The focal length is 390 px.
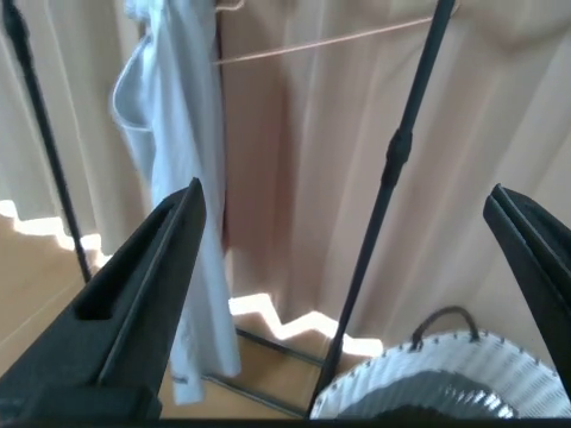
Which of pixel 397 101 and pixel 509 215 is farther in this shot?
pixel 397 101

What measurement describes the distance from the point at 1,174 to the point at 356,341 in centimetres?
117.7

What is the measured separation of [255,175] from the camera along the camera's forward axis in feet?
3.111

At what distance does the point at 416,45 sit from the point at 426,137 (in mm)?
174

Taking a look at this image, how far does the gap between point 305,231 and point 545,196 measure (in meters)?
0.552

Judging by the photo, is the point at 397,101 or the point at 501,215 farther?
the point at 397,101

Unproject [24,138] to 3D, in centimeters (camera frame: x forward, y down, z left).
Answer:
(113.6, -21.0, 72.2)

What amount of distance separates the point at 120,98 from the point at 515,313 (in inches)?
37.15

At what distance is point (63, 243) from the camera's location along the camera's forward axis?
134.9 cm

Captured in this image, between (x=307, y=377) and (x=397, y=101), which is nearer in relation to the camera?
(x=397, y=101)

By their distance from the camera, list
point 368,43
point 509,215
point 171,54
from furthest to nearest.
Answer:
point 368,43
point 171,54
point 509,215

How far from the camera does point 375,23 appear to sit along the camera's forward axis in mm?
647

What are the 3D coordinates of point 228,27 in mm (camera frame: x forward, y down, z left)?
(734, -349, 104)

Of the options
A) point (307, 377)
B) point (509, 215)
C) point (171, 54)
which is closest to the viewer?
point (509, 215)

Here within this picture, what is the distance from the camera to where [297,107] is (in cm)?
79.6

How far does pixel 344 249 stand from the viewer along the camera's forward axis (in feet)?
3.311

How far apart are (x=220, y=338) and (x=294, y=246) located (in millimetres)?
331

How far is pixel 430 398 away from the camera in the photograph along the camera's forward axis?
0.821 meters

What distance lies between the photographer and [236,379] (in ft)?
3.489

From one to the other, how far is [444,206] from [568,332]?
0.772 metres

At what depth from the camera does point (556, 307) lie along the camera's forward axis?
0.321ft

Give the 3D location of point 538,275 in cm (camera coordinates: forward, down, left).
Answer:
(10.5, 1.8, -7.3)

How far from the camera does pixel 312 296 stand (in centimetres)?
118.8
